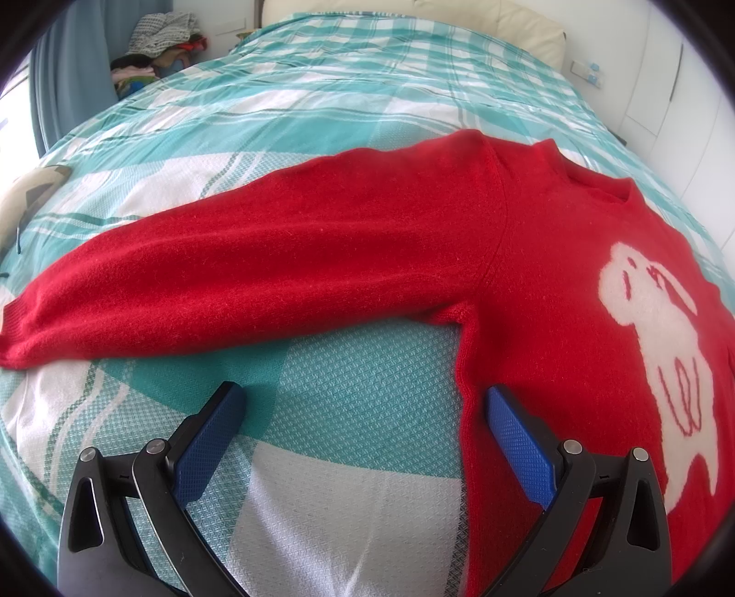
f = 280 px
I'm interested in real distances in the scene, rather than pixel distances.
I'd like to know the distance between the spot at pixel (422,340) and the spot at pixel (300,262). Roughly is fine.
6 cm
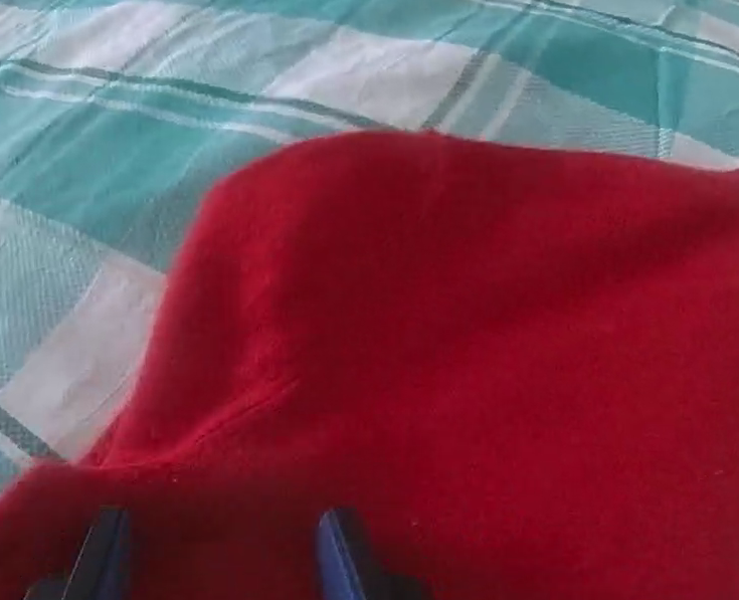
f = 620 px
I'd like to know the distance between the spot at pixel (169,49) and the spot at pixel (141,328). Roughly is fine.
18 cm
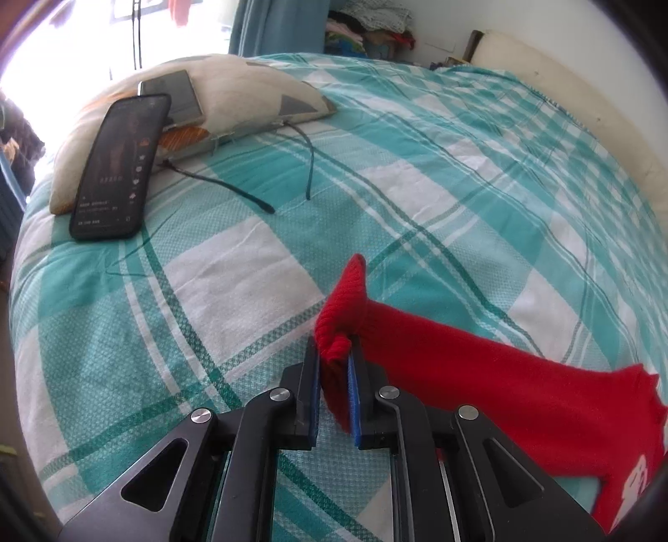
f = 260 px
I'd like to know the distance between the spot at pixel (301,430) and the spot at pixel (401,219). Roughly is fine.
17 cm
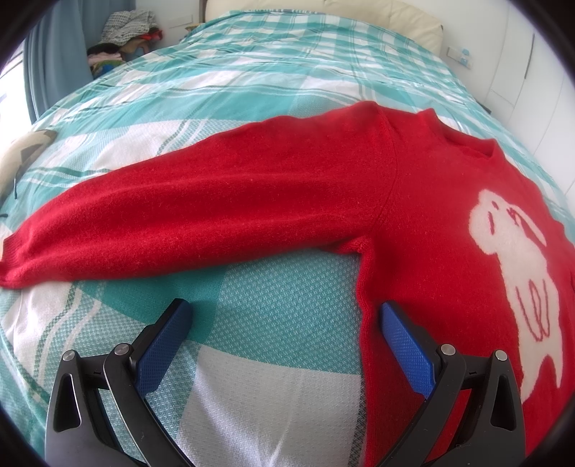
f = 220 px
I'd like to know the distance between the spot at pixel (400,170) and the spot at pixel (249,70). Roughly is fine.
29 cm
